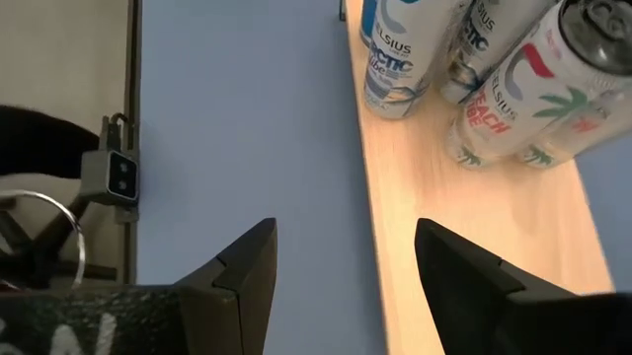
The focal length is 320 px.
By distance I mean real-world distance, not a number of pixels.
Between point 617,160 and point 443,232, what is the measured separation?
37.2 cm

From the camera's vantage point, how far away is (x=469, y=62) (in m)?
0.254

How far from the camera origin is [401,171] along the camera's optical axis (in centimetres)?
29.5

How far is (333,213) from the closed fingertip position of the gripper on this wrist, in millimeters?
225

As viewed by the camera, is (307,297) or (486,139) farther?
(307,297)

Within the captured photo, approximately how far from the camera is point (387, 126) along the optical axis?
307 millimetres

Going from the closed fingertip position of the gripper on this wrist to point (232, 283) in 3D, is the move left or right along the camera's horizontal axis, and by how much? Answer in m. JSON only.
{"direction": "left", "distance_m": 0.028}

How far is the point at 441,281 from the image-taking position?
85 mm

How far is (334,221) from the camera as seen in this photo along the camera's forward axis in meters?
0.331

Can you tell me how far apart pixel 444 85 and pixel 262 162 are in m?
0.199

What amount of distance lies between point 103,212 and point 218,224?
0.976 m

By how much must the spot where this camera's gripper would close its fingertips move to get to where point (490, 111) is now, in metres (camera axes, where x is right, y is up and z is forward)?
(0.104, 0.065, 0.108)

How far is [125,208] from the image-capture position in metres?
0.324

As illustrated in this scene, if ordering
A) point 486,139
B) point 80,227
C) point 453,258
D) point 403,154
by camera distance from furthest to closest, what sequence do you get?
point 80,227 → point 403,154 → point 486,139 → point 453,258

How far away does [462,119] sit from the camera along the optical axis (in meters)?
0.257

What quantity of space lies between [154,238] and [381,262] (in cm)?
23.0

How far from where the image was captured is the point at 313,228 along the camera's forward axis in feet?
1.081

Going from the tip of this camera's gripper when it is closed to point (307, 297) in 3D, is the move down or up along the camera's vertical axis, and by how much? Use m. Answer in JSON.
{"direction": "down", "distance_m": 0.095}

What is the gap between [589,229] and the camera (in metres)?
0.277

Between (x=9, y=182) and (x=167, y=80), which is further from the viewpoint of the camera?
(x=9, y=182)

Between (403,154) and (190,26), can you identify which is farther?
(190,26)

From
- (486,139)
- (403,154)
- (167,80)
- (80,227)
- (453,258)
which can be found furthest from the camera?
(80,227)

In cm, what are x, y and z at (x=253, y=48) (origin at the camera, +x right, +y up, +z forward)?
(-8.2, 16.0, 38.8)

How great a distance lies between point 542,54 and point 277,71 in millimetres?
281

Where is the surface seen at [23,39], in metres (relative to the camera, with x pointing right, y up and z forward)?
(-1.158, 0.547, 1.236)

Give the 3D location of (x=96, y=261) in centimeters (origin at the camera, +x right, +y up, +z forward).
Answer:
(-73.8, -26.7, 104.2)

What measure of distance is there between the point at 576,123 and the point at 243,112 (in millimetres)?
306
